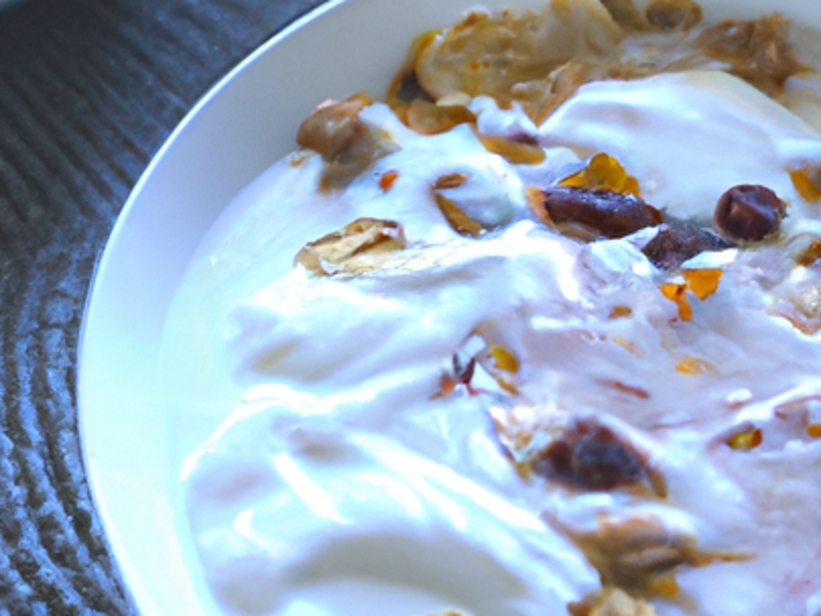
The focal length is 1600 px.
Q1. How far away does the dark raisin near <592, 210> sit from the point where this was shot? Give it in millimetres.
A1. 202 mm

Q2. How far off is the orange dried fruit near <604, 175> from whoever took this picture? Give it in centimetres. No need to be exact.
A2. 21 cm

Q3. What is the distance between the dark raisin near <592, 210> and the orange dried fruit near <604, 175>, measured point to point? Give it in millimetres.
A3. 9 mm

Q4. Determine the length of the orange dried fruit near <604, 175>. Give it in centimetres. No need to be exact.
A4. 1 cm

